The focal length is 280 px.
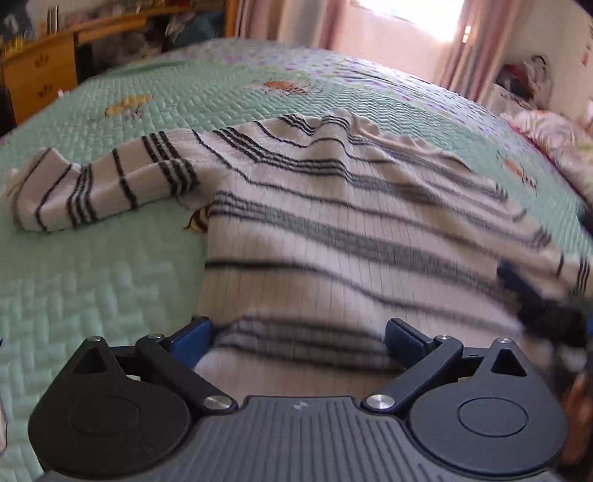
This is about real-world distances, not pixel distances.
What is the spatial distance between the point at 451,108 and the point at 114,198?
3.643ft

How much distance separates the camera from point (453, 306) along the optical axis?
0.182m

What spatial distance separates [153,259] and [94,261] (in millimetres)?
52

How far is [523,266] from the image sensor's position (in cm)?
23.4

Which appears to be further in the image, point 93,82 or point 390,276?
point 93,82

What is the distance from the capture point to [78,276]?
0.514 ft

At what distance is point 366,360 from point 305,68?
0.935 meters

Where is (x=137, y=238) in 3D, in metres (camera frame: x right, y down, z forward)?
(-0.127, -0.013, 0.189)

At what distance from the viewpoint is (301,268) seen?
165 mm

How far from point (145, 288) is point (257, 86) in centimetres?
51.8

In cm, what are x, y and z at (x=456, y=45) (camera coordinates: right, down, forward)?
(121.8, -163.8, 142.4)

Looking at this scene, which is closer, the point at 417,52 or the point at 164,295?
the point at 164,295

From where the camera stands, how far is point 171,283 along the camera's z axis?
0.557ft

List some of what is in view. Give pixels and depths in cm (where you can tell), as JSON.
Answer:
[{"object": "quilted bedspread", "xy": [111, 277], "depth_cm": 16.3}, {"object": "wooden desk", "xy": [41, 70]}, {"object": "striped sweater", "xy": [333, 222], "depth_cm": 21.9}]

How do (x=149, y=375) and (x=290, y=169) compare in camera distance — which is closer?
(x=149, y=375)

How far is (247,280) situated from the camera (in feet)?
0.518

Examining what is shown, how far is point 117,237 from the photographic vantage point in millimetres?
186

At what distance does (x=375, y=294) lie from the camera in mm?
176
